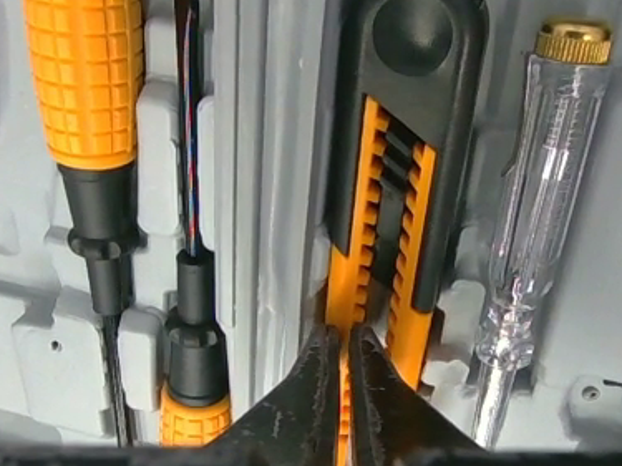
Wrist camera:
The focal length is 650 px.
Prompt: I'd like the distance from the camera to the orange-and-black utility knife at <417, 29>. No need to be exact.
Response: Looks like 0.11 m.

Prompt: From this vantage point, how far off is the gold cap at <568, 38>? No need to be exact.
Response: 0.11 m.

